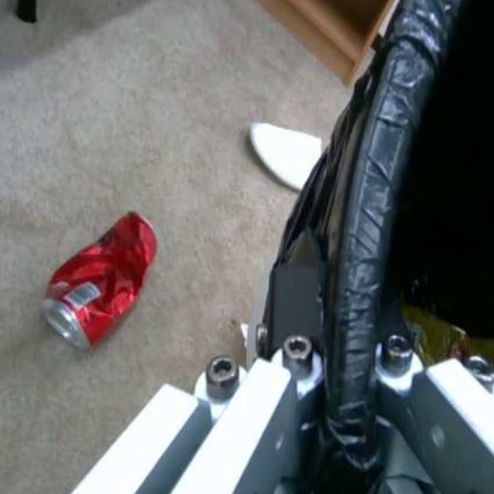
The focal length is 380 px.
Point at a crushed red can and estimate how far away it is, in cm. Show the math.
Location: (100, 277)
Edges: (76, 253), (133, 304)
Span in pixels = sqrt((133 - 76)**2 + (304 - 253)**2) = 76 px
Actual span ~ 7.9 cm
Distance from the camera = focal length * actual span / span in pixels = 380 * 7.9 / 76 = 39.5 cm
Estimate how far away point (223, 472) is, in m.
0.063
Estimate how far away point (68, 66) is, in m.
0.563
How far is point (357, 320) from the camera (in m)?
0.089
